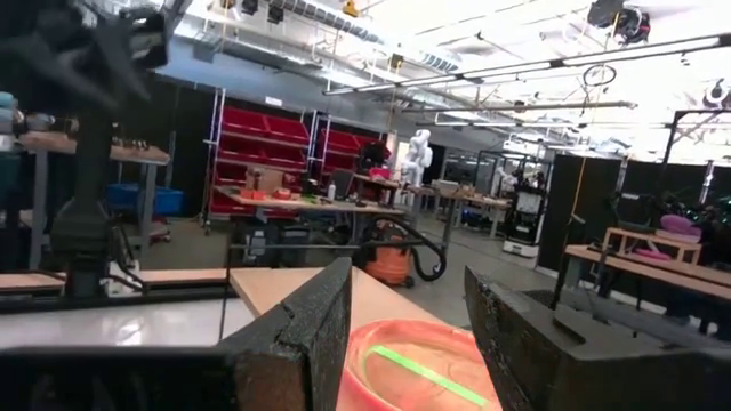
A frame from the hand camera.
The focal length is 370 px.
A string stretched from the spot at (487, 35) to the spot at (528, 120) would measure 4.1 feet.
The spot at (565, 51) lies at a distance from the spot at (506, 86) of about 2.8 feet.
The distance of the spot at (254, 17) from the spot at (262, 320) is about 15.0 feet.
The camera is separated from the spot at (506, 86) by 15.6 feet.
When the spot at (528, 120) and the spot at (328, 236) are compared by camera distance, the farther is the spot at (528, 120).
